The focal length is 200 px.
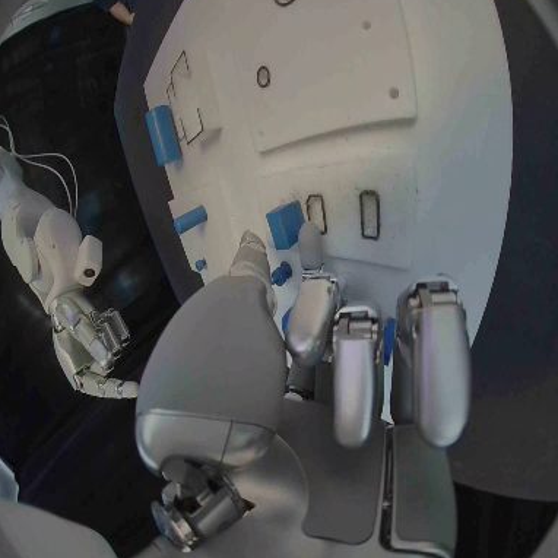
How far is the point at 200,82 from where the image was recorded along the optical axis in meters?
0.137

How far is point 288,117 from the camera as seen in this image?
11.3 centimetres

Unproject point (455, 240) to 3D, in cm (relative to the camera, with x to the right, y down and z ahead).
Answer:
(9.7, -1.8, 8.5)

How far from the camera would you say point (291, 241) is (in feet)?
0.424

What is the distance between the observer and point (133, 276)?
79.9cm

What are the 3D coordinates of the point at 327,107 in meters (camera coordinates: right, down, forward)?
(0.027, -0.077, 0.095)

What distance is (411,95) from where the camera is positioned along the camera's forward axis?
0.068 m

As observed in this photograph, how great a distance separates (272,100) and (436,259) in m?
0.130

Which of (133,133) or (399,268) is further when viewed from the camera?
(133,133)

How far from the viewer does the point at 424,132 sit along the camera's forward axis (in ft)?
0.247

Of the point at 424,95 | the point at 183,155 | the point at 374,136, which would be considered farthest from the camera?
the point at 183,155

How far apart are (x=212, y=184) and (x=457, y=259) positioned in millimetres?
219

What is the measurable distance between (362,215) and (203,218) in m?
0.173

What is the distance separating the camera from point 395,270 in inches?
4.61

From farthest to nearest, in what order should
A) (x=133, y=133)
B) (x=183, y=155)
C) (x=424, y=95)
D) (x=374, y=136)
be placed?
(x=133, y=133) > (x=183, y=155) > (x=374, y=136) > (x=424, y=95)

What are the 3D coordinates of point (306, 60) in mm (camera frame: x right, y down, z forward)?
(15, -102, 90)

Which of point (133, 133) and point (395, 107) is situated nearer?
point (395, 107)

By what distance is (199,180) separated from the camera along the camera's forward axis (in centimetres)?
21.4

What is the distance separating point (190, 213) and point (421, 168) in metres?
0.212

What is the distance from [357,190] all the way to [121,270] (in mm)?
1014

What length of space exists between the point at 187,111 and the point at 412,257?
20.8 centimetres

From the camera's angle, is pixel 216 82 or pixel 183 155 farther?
pixel 183 155

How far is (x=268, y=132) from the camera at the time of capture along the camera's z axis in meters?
0.127
